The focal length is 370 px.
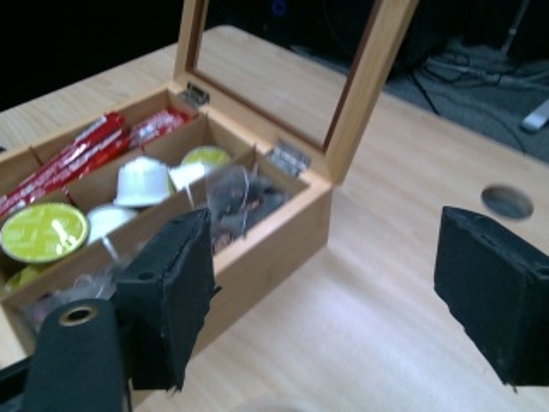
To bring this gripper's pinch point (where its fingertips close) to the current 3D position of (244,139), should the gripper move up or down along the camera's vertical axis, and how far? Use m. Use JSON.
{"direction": "up", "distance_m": 0.064}

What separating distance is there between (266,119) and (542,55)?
2045 mm

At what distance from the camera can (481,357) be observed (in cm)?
26.3

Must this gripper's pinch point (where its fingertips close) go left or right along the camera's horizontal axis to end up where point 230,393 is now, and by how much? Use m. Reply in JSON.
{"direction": "left", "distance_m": 0.044}

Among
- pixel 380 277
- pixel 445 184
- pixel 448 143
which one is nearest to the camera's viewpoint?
pixel 380 277

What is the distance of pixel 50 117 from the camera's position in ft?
1.619

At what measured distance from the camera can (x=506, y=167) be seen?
1.300 feet

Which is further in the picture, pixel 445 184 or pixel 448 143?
pixel 448 143

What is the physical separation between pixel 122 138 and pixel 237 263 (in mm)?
171

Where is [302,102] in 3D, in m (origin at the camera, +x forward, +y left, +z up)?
(0.316, -0.024, 0.088)

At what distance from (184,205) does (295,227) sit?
0.089m

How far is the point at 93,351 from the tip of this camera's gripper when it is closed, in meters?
0.071

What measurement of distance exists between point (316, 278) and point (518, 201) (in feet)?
0.757

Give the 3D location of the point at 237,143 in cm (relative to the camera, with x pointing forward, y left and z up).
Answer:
(33.6, 3.2, 5.6)

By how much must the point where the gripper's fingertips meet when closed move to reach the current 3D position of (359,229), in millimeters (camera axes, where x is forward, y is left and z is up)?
(238, -66, -15)

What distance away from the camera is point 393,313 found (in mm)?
291

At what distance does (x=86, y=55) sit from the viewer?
1292mm

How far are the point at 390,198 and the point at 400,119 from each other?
0.142 m

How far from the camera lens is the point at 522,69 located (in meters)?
1.744

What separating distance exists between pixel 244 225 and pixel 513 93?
1.807m

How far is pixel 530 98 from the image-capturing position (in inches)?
62.42

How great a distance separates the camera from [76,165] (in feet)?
1.078

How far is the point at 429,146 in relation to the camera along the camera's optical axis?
42.5 cm

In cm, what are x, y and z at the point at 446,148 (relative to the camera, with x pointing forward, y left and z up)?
(42.1, -20.0, 6.6)

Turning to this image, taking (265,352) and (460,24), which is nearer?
(265,352)

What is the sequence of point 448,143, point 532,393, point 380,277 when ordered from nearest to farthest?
point 532,393 → point 380,277 → point 448,143
